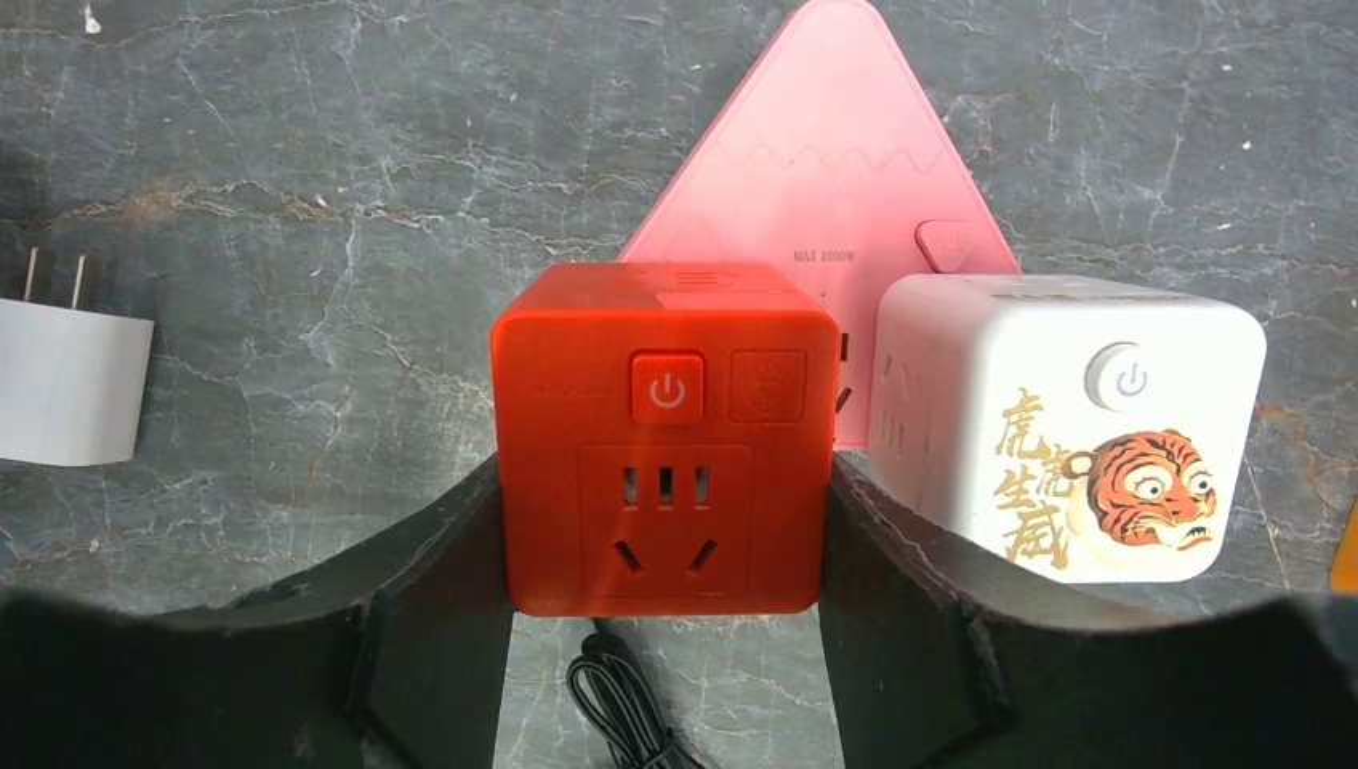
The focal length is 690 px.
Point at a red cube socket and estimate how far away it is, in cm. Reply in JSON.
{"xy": [666, 361], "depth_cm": 11.5}
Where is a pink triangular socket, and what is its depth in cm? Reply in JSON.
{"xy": [822, 188], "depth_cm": 20.1}
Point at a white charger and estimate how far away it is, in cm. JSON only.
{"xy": [1067, 385], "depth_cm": 12.4}
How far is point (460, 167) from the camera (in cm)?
21.2
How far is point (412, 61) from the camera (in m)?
0.211
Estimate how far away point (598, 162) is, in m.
0.214
